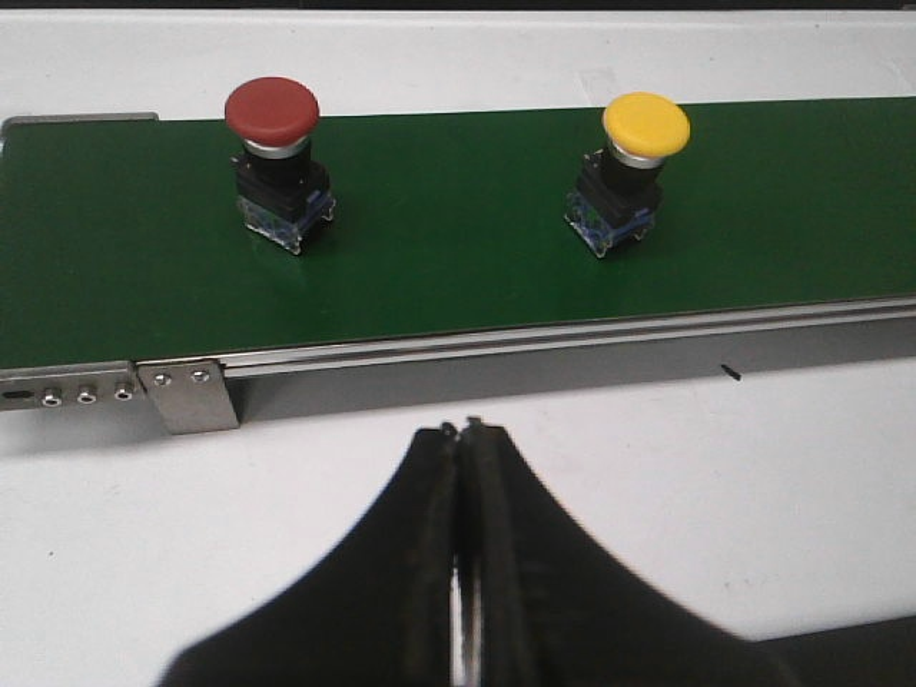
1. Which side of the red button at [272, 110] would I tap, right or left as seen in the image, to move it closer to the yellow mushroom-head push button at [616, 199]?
Left.
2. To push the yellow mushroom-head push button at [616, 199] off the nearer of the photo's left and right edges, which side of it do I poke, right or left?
Left.
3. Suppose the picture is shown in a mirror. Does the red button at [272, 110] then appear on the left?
No.
